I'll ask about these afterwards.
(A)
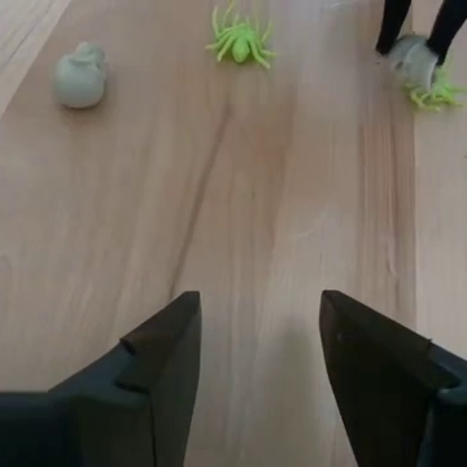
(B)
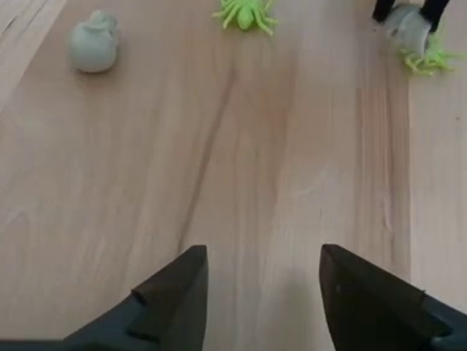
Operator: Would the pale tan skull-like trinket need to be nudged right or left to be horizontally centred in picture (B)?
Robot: right
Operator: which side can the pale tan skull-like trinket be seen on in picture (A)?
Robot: left
